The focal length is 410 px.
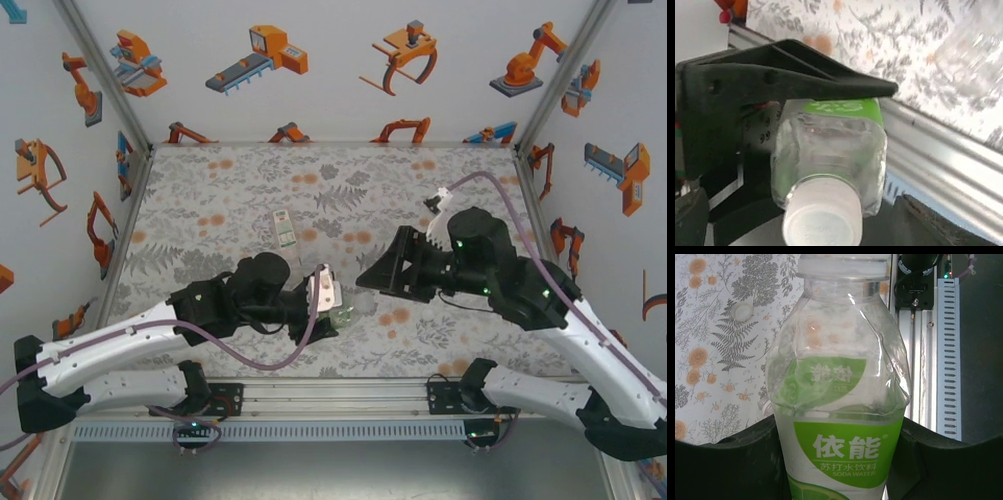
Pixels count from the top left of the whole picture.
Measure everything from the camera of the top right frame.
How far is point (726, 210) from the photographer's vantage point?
21.6 centimetres

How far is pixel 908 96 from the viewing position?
516mm

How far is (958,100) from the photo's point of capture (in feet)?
1.525

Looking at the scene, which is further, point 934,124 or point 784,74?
point 934,124

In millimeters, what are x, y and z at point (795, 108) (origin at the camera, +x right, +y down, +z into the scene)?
(-23, -8, 215)

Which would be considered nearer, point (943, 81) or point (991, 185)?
point (991, 185)

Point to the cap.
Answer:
(823, 230)

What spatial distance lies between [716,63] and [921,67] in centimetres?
34.0

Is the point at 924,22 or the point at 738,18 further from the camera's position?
the point at 738,18

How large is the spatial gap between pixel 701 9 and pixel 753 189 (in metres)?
0.639

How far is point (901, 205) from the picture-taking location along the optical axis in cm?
13.7

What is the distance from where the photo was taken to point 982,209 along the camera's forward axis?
17.95 inches

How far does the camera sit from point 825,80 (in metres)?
0.231

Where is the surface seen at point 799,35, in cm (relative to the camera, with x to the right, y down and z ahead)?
(-6.4, -14.0, 66.3)

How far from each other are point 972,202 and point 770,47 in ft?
1.040

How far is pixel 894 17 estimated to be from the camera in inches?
20.40

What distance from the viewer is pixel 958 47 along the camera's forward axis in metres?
0.458

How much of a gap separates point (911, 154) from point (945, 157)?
0.159 ft
